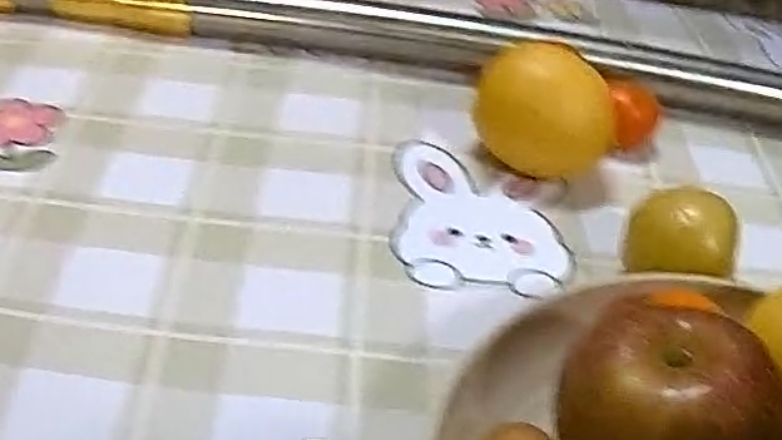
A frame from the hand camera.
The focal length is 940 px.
In image coordinates, is the yellow citrus located right or left of the red apple?
left
For reaching the yellow-green fruit located at column 681, row 232, does the beige plate located at column 458, row 436 go up or down in the picture?
up
The beige plate located at column 458, row 436 is where the red apple has to end up. Which way does it move, left or right?
left
